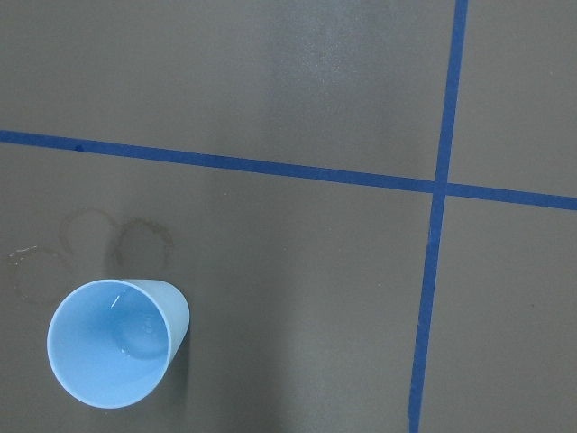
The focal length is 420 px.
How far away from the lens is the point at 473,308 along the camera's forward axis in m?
0.331

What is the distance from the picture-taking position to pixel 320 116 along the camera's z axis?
0.336 meters

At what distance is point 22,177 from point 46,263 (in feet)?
0.241

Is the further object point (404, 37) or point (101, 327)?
point (404, 37)

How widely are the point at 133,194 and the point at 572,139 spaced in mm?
356

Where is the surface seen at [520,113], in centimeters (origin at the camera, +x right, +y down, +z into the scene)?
(18.7, -8.2, 33.4)

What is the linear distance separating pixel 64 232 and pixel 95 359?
11.0cm

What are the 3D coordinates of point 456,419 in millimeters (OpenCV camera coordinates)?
(134, 163, 330)

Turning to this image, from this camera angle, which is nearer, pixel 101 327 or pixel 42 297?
pixel 101 327

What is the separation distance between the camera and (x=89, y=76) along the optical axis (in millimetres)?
340

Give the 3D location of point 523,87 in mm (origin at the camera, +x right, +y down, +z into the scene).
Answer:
(189, -103, 334)

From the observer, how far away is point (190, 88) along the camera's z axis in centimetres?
33.8

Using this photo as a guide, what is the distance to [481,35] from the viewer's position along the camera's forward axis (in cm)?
33.6

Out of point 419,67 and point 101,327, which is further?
point 419,67

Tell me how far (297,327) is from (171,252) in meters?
0.118

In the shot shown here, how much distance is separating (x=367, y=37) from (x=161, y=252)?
24.1cm

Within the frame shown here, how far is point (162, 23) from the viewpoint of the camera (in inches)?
13.39

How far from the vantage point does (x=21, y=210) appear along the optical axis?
1.111ft

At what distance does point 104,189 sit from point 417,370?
0.955ft

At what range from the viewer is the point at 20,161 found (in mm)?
339

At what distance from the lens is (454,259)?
0.332 m
